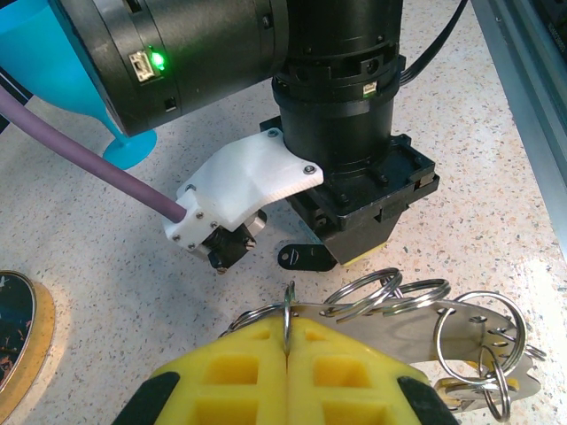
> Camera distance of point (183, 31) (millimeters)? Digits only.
93
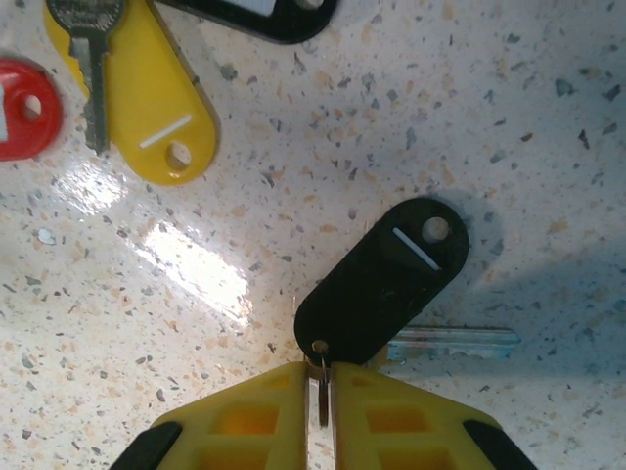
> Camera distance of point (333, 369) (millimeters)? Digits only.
86
